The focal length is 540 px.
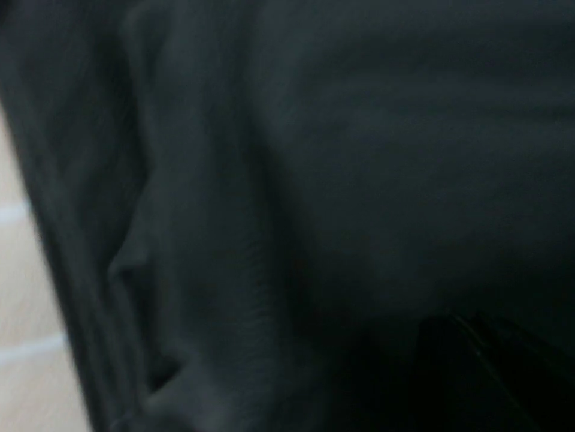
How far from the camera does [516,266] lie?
14.0 centimetres

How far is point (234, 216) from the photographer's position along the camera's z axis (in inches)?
5.25

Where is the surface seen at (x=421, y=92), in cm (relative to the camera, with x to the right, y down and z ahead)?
(3.3, -3.0, 13.4)

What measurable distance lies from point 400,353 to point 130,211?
0.08 metres

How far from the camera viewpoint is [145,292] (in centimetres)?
13.5

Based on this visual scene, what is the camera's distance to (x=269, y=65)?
5.10 inches

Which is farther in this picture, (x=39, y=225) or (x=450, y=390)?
(x=39, y=225)

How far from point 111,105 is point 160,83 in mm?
13

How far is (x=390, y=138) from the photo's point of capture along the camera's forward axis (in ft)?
0.44

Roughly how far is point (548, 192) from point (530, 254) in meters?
0.02

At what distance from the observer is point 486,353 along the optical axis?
101 millimetres

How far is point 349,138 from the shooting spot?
0.436ft

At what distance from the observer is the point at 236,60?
0.424ft

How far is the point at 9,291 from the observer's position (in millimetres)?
133

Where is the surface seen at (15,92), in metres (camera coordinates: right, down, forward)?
(-0.064, -0.029, 0.124)

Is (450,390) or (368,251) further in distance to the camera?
(368,251)

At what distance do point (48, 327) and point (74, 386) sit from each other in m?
0.02

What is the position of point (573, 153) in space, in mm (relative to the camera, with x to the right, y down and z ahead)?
(70, -15, 138)

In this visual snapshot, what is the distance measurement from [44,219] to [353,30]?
0.09 meters

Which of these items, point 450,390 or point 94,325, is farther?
point 94,325

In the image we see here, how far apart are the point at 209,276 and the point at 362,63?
2.51 inches
